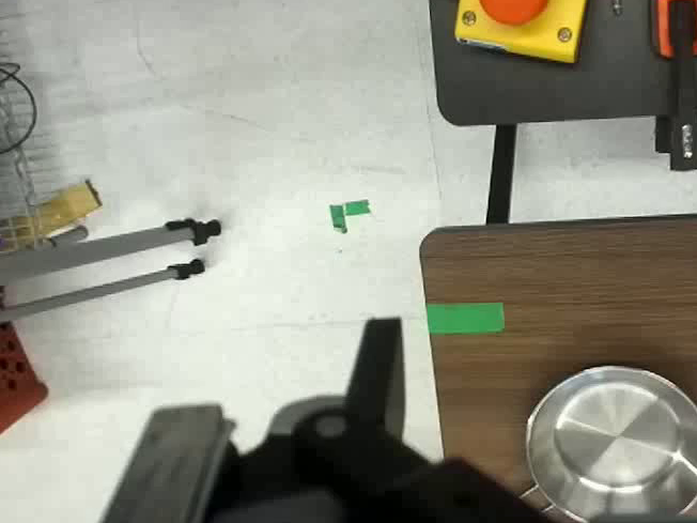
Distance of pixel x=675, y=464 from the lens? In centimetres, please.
57.6 centimetres
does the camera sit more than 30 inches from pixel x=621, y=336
Nope
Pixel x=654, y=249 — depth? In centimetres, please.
54.0 centimetres
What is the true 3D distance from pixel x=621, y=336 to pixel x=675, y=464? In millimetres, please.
112 millimetres
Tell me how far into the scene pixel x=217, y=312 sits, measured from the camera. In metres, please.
1.519 metres
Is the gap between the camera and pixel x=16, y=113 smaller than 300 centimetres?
Yep
